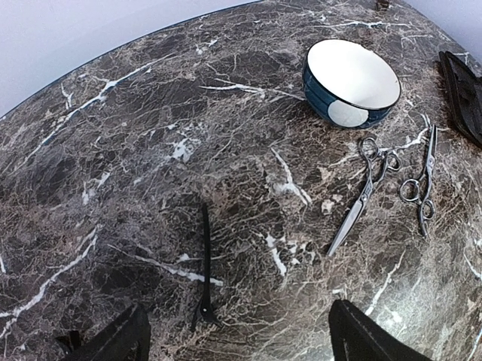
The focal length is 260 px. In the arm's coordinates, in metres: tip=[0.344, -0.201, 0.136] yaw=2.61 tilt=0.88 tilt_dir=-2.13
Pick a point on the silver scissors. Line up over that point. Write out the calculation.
Silver scissors: pixel (425, 204)
Spot straight below the gripper: (237, 308)
Offset right in the picture ~ 0.219 m
Offset up in the picture ~ 0.086 m
Picture right, in the arm's axes = (cos(yaw), sin(yaw)) = (cos(2.61), sin(2.61)) = (-0.862, 0.507)
Picture up, in the arm's axes = (-sin(yaw), cos(yaw)) = (-0.507, -0.862)
Move = offset right * picture right + offset up * picture up = 0.219 * (-0.862, 0.507) + 0.086 * (-0.507, -0.862) = (-0.232, 0.037) m
Goal = tip + move = (0.344, -0.201) + (-0.232, 0.037) = (0.112, -0.164) m
Length of the move = sqrt((-0.232)**2 + 0.037**2) = 0.235 m
Lined up before the move (within 0.02 m)? 0.235 >= 0.02, so no
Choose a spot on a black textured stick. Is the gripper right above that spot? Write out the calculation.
Black textured stick: pixel (203, 311)
Spot straight below the gripper: (237, 308)
Offset right in the picture ~ -0.028 m
Offset up in the picture ~ -0.002 m
Picture right, in the arm's axes = (cos(yaw), sin(yaw)) = (cos(2.61), sin(2.61)) = (-0.862, 0.507)
Picture up, in the arm's axes = (-sin(yaw), cos(yaw)) = (-0.507, -0.862)
Move = offset right * picture right + offset up * picture up = -0.028 * (-0.862, 0.507) + (-0.002) * (-0.507, -0.862) = (0.025, -0.012) m
Goal = tip + move = (0.344, -0.201) + (0.025, -0.012) = (0.369, -0.213) m
Length of the move = sqrt(0.025**2 + (-0.012)**2) = 0.028 m
Lined up (within 0.02 m)? 0.028 >= 0.02, so no
